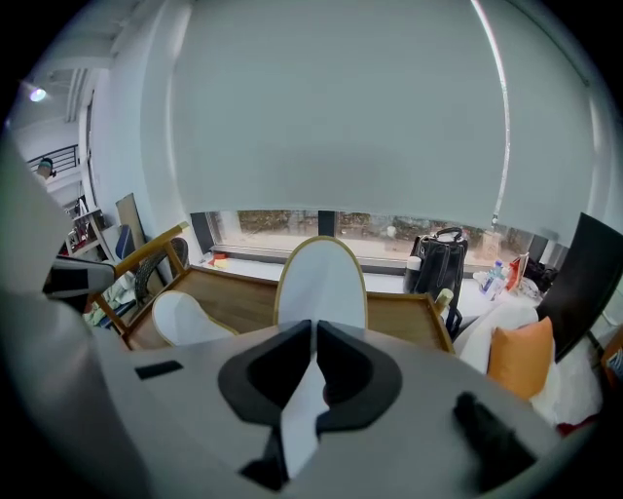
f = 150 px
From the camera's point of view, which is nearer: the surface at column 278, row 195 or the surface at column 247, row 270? The surface at column 278, row 195.
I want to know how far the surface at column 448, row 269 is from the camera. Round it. 49 cm.
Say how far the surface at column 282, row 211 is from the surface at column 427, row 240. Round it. 82 cm.
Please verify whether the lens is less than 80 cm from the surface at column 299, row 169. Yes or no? Yes.
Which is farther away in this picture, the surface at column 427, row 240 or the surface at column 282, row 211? The surface at column 282, row 211.
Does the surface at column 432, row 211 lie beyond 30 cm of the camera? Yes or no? Yes.
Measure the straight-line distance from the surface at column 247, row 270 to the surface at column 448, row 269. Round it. 105 cm.
